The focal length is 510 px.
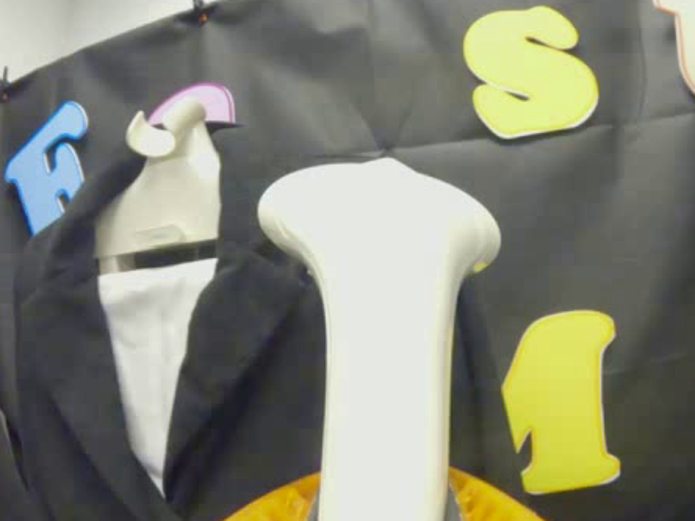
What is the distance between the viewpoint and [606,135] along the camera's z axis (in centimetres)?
64.9

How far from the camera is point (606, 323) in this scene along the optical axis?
632 millimetres

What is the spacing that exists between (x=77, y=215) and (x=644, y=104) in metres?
0.752

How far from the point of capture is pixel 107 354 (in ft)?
1.197

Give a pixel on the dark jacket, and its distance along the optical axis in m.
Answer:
(108, 407), 0.344 m

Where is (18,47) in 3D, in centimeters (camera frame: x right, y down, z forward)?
(-124.2, -90.4, 139.4)

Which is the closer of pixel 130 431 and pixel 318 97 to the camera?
pixel 130 431

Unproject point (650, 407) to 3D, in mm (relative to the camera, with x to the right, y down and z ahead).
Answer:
(435, 245, 605)

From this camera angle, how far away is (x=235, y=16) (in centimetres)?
89.2

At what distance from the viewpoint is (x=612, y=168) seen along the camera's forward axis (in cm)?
64.4

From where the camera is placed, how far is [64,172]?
0.935 m

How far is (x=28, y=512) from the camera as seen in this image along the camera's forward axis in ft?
2.650

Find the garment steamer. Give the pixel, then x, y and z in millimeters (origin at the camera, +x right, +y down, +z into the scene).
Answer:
(379, 438), at (7, 49, 114)

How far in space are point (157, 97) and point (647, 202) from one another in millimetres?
916

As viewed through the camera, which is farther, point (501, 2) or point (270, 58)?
point (270, 58)

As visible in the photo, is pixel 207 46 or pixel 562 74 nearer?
pixel 562 74

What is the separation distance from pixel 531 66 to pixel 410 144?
23.9 centimetres

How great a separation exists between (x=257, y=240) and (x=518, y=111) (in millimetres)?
530

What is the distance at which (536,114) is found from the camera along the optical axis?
681mm
